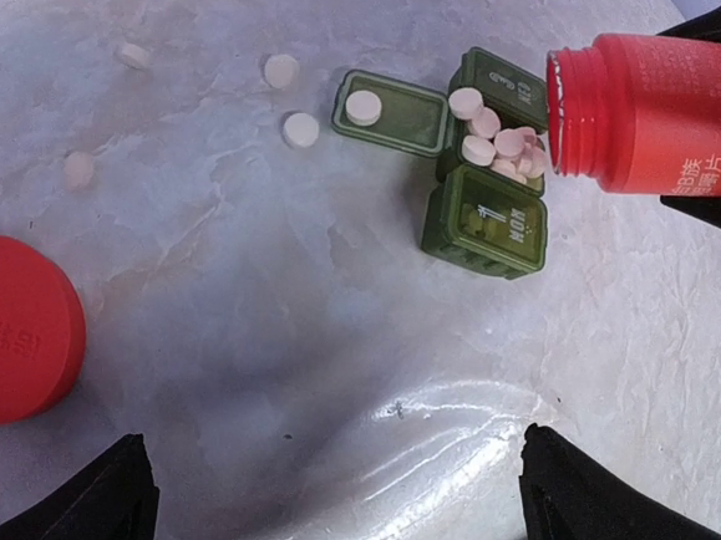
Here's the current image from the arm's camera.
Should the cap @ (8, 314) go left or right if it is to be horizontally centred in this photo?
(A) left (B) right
(B) right

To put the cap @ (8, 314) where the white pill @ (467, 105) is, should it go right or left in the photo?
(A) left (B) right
(B) right

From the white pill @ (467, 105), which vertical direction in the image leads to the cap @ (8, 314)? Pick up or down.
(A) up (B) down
(B) down

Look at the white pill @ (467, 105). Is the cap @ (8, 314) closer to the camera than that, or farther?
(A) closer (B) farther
(A) closer

